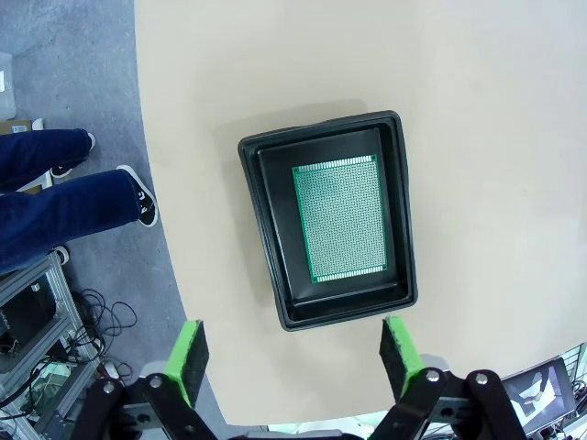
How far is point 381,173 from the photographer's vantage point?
0.980 feet

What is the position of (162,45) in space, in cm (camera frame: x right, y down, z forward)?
(-12.2, -16.7, 26.0)

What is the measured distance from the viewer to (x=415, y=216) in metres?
0.316

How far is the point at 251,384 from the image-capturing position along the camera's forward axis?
378mm

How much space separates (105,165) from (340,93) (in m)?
1.149

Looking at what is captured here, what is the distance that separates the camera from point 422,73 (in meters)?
0.273

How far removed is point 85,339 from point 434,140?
5.112ft

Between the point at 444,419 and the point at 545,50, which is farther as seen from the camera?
the point at 545,50

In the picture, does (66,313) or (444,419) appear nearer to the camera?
(444,419)

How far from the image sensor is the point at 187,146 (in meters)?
0.290

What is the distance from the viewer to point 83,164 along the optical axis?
112.0 centimetres

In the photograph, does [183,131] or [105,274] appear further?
[105,274]

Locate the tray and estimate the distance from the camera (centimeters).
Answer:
[259, 196], 27.7 centimeters

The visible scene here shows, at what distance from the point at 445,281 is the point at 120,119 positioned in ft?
3.900

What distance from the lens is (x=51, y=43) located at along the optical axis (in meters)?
0.955

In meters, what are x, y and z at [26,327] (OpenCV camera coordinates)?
(-1.044, 0.404, 0.933)

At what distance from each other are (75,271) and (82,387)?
53.2 cm

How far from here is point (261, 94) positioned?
0.278 meters
